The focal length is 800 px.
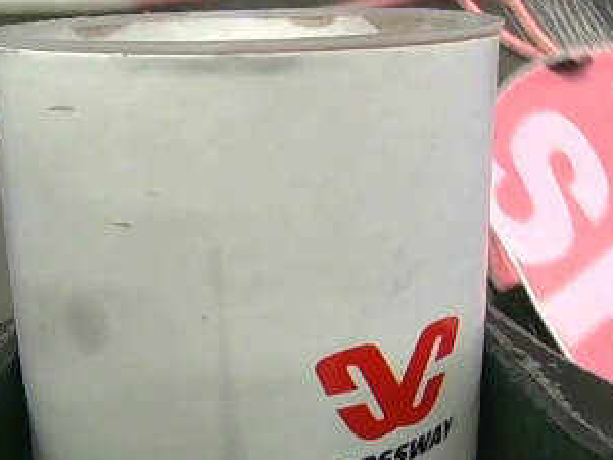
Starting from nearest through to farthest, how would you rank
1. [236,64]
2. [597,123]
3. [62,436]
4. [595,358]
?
[236,64]
[62,436]
[595,358]
[597,123]

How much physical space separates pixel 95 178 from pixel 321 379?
3.1cm

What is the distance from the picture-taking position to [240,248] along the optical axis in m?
0.077

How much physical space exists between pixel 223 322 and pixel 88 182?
1.9cm

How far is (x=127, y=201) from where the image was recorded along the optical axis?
0.251 feet

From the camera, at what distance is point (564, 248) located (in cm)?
45.2

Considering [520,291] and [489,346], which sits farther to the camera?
[520,291]

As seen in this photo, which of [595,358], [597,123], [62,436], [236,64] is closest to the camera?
[236,64]

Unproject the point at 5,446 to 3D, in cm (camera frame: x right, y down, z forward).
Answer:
(-3.7, 2.7, 9.9)

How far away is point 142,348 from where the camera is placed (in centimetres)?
8.2

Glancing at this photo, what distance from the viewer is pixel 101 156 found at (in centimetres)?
7.6

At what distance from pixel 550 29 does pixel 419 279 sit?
508mm

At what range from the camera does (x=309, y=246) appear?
0.079 metres

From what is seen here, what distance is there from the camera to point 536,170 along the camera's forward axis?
0.465 meters

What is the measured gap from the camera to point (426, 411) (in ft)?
0.306

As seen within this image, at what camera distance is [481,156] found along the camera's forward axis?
0.092 metres

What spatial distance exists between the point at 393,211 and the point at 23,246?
0.041 meters

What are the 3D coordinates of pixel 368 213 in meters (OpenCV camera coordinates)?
(0.006, -0.002, 0.080)

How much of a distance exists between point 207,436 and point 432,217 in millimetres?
33

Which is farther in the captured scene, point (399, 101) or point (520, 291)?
point (520, 291)

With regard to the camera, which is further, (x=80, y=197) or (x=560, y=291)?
(x=560, y=291)

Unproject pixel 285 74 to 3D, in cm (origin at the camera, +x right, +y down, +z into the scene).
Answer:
(-0.2, -1.4, 7.2)
